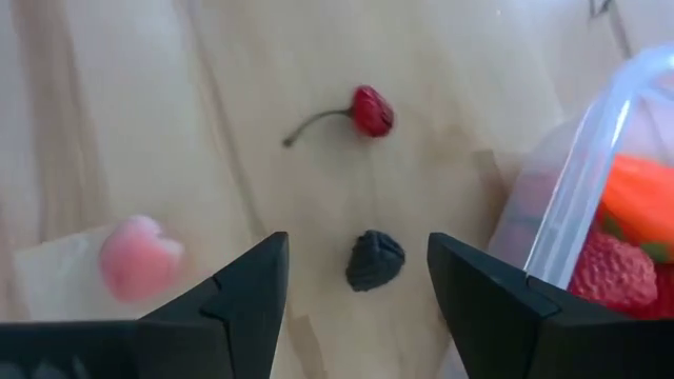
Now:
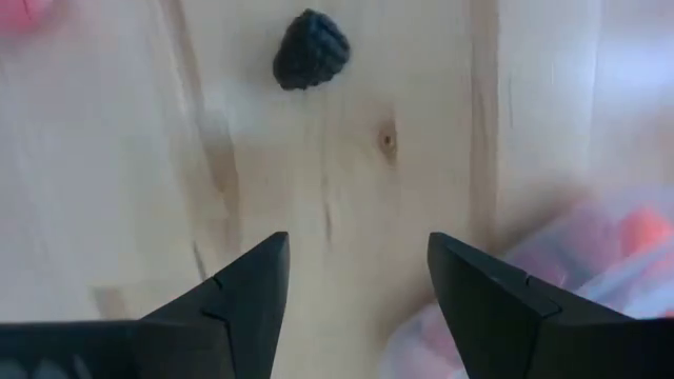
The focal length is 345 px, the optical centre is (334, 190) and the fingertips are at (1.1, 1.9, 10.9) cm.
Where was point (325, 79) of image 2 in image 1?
[385, 281]
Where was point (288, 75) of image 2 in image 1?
[356, 280]
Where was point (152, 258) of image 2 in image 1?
out of view
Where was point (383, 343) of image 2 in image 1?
out of view
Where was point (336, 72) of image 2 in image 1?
[394, 275]
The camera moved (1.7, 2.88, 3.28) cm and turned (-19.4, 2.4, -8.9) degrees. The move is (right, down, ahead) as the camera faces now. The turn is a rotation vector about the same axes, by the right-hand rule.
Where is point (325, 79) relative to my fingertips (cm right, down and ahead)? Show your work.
In image 1: (385, 281)
Lens distortion: small
With the camera's turn undone = (385, 281) rotated by (19.4, -2.4, 8.9) degrees = (364, 168)
Disparity in y = 168 - 79 = 89 px
Pixels from centre = 168 - 190 = -22 px
Depth = (focal length * move down - pixels from centre * move ahead) / disparity = (345 * 2.88 - (-22) * 3.28) / 89 = (993.6 - (-72.16)) / 89 = 1065.76 / 89 = 12.0 cm
Right of the camera = (x - centre x) * depth / focal length = (325 - 334) * 12.0 / 345 = -0.3 cm
Down from the camera = (y - centre y) * depth / focal length = (79 - 190) * 12.0 / 345 = -3.9 cm
From the fingertips = (right, down, depth) - fingertips = (-0.3, -3.9, 12.0) - (1.1, 1.9, 10.9) = (-1.4, -5.8, 1.1) cm
If I closed now, would that point be between the fingertips? no
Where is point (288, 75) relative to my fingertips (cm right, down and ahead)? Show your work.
In image 1: (356, 280)
Lens distortion: small
With the camera's turn undone = (356, 280) rotated by (19.4, -2.4, 8.9) degrees = (336, 163)
Disparity in y = 163 - 75 = 88 px
Pixels from centre = 163 - 190 = -27 px
Depth = (focal length * move down - pixels from centre * move ahead) / disparity = (345 * 2.88 - (-27) * 3.28) / 88 = (993.6 - (-88.56)) / 88 = 1082.16 / 88 = 12.3 cm
Right of the camera = (x - centre x) * depth / focal length = (288 - 334) * 12.3 / 345 = -1.6 cm
Down from the camera = (y - centre y) * depth / focal length = (75 - 190) * 12.3 / 345 = -4.1 cm
From the fingertips = (right, down, depth) - fingertips = (-1.6, -4.1, 12.3) - (1.1, 1.9, 10.9) = (-2.7, -6.0, 1.4) cm
If I closed now, would that point be between the fingertips? no
